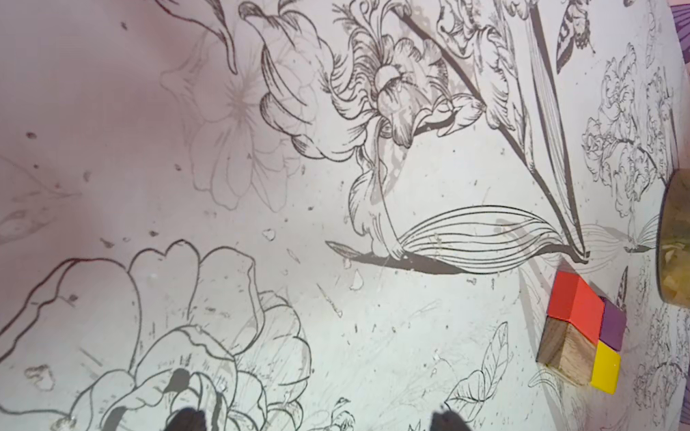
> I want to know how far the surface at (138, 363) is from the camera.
12.7cm
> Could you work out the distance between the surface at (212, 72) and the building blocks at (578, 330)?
29.6cm
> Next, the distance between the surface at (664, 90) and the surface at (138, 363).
54.6cm
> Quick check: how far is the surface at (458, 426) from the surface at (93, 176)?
9.8cm
